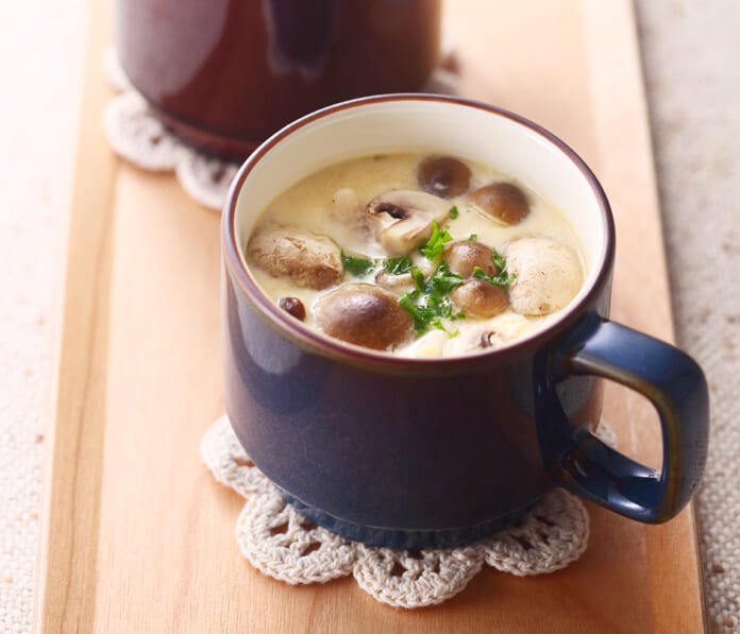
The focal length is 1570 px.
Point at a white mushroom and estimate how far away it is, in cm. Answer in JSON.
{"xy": [297, 256], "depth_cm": 38.8}
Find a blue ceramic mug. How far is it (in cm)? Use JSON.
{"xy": [448, 409], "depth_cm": 34.8}
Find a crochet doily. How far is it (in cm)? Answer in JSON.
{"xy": [383, 565], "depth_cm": 39.4}
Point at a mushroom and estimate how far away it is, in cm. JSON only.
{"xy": [363, 315], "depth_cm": 36.8}
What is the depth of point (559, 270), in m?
0.386
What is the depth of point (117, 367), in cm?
44.2
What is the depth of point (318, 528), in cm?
40.3
